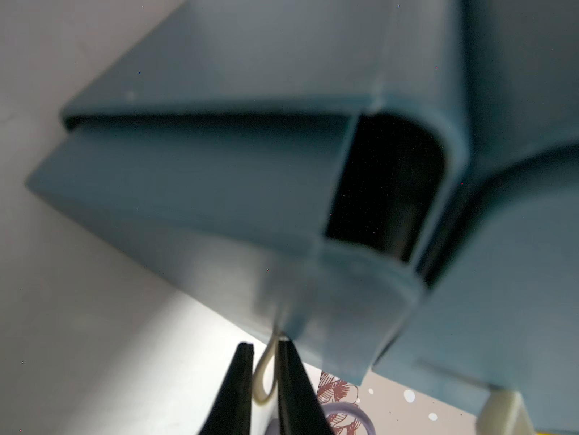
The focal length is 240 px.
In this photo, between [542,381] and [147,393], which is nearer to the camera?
[542,381]

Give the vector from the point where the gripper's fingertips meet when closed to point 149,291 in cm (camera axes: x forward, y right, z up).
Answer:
(-1.3, -4.1, 2.4)

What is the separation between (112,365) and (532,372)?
0.116 metres

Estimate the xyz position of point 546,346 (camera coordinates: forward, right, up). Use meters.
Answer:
(0.054, 0.051, -0.024)

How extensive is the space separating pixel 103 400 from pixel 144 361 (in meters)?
0.015

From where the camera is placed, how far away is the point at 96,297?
0.216 ft

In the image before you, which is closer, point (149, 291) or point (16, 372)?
point (16, 372)

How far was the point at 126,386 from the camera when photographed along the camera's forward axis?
80 mm

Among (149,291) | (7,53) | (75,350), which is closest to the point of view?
(7,53)

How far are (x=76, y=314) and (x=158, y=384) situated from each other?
0.166 ft

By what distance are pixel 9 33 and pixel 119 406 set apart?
10.0 cm

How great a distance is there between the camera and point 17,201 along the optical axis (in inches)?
1.79

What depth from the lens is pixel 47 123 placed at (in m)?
0.047

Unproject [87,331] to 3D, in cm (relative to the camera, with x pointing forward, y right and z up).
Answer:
(6.5, -5.8, -3.0)

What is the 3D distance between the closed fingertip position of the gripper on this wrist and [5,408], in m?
0.072

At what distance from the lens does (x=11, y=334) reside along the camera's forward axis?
0.161ft

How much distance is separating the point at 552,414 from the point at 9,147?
0.564 ft

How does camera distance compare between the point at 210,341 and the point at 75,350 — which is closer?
the point at 75,350

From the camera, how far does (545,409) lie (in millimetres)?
92

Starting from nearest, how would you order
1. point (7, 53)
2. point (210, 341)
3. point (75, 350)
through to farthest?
point (7, 53)
point (75, 350)
point (210, 341)

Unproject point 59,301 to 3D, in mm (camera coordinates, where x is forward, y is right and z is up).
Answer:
(57, -59, -20)

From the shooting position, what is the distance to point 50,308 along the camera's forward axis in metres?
0.055

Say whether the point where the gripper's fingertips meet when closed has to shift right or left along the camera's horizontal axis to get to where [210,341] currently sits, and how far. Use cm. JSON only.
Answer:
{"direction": "left", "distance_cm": 3.3}

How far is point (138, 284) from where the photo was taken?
78 millimetres

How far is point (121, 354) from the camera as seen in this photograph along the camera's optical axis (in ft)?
0.251

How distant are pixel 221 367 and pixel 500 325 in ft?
0.445
